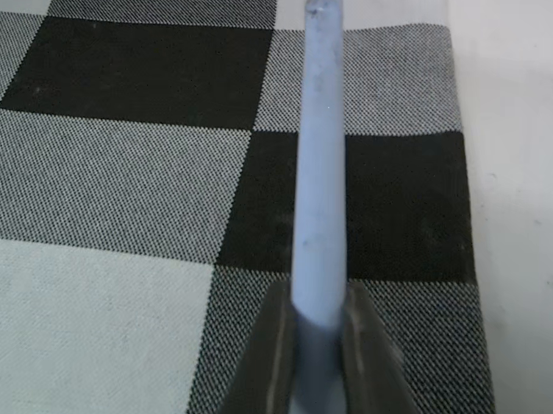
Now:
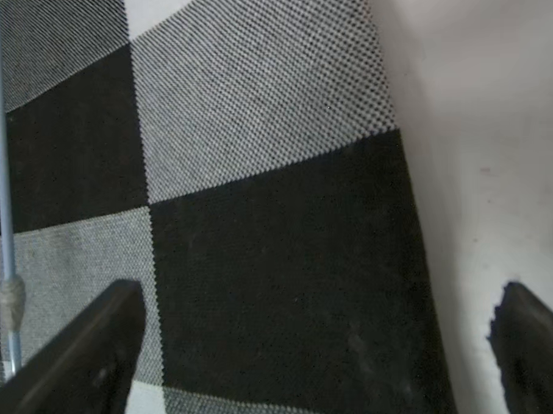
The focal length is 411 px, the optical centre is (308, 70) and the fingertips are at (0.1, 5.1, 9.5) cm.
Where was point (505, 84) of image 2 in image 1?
[507, 140]
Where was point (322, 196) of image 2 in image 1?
[412, 155]
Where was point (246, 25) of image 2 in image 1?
[382, 57]
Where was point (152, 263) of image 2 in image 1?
[238, 170]
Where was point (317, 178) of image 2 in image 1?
[410, 145]
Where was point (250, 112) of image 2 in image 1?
[367, 101]
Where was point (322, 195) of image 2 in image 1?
[412, 155]
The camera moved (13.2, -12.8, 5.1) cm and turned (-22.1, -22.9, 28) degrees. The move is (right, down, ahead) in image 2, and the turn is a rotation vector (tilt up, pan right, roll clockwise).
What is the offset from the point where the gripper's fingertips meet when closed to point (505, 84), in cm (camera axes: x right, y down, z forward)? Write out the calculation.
Same point in image 1: (507, 140)
Lens distortion: small
Without the rotation = (507, 140) rotated by (22.1, 22.9, -28) degrees = (766, -225)
Shift in y = -225 - 84 = -309 px
Pixels from centre = -225 - 70 = -295 px
Depth = (focal length · move down - pixels from centre · move ahead) / shift = (411 · (-12.8) - (-295) · 5.1) / (-309) = (-5260.8 - (-1504.5)) / (-309) = -3756.3 / (-309) = 12.2 cm
Right of the camera = (x - centre x) · depth / focal length = (505 - 308) · 12.2 / 411 = 5.8 cm
Down from the camera = (y - centre y) · depth / focal length = (84 - 70) · 12.2 / 411 = 0.4 cm
From the fingertips = (right, down, depth) - fingertips = (5.8, 0.4, 12.2) - (0.1, 5.1, 9.5) = (5.7, -4.7, 2.7) cm
Would the fingertips close on that exact spot? no
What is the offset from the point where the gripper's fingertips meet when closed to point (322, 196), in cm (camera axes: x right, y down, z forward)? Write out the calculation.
Same point in image 1: (412, 155)
Lens distortion: small
Without the rotation = (412, 155) rotated by (22.1, 22.9, -28) degrees = (613, -122)
Shift in y = -122 - 196 = -318 px
Pixels from centre = -122 - 70 = -192 px
Depth = (focal length · move down - pixels from centre · move ahead) / shift = (411 · (-12.8) - (-192) · 5.1) / (-318) = (-5260.8 - (-979.2)) / (-318) = -4281.6 / (-318) = 13.5 cm
Right of the camera ≈ 0.5 cm
Down from the camera ≈ 3.9 cm
From the fingertips = (right, down, depth) - fingertips = (0.5, 3.9, 13.5) - (0.1, 5.1, 9.5) = (0.4, -1.2, 4.0) cm
Would the fingertips close on that exact spot? no
